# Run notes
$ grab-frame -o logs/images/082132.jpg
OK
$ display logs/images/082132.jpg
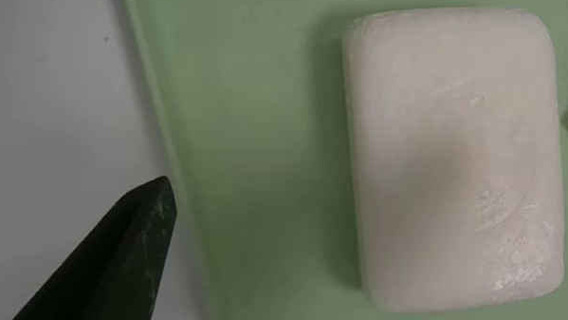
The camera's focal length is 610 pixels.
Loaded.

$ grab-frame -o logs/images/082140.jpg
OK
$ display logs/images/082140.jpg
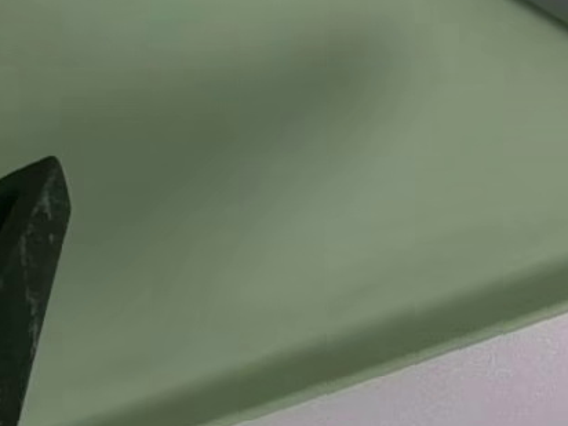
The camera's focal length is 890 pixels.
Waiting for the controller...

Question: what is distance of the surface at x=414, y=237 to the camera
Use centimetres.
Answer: ~20.4 cm

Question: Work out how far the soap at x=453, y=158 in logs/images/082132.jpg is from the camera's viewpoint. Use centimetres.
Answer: ~17.3 cm

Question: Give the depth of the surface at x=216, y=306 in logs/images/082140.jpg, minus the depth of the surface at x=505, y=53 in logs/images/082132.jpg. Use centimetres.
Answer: 2.9 cm

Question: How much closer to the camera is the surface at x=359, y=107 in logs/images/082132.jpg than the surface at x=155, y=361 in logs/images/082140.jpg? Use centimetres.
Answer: 2.8 cm

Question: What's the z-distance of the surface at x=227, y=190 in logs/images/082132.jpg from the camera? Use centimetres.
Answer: ~19.9 cm

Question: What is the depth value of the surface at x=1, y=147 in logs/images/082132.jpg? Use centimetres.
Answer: ~20.2 cm

